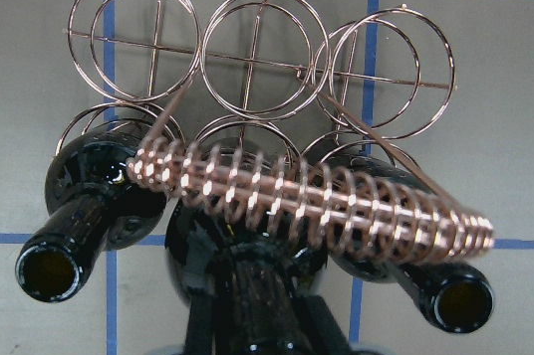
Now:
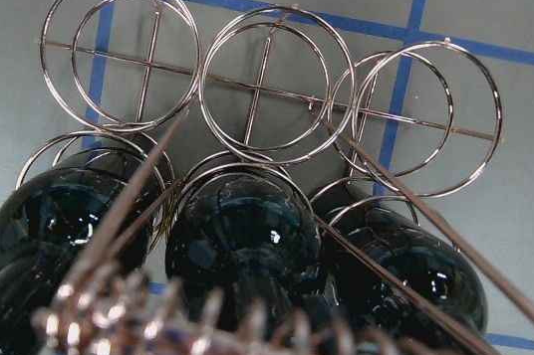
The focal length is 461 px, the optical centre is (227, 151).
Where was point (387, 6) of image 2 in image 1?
out of view
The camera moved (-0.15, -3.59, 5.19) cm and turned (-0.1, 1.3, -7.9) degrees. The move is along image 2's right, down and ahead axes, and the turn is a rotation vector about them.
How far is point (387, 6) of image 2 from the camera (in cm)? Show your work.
Match in image 1: out of view, so can't triangulate
Estimated depth ≈ 35.8 cm
